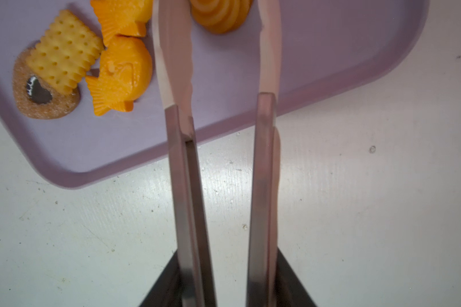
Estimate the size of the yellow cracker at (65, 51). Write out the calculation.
True size ≈ 5.1 cm
Edges: (44, 80), (85, 25)
Size in the image = √((85 − 44)² + (80 − 25)²) = 69 px
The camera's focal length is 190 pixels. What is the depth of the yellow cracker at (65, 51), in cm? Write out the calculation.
Depth = focal length × true size / size in the image = 190 × 5.1 / 69 = 14.0 cm
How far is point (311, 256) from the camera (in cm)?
19.3
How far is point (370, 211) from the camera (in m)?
0.17
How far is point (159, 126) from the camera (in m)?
0.17
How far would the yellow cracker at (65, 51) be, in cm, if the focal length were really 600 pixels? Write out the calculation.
Depth = focal length × true size / size in the image = 600 × 5.1 / 69 = 44.3 cm
